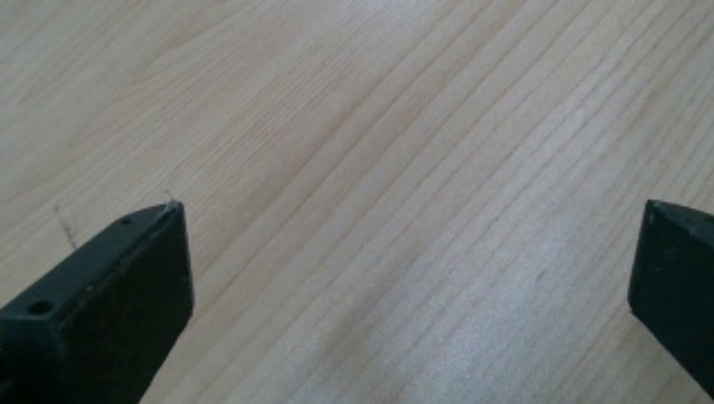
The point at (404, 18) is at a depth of 182 millimeters.
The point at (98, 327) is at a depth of 68 millimeters.
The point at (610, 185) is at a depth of 132 millimeters.
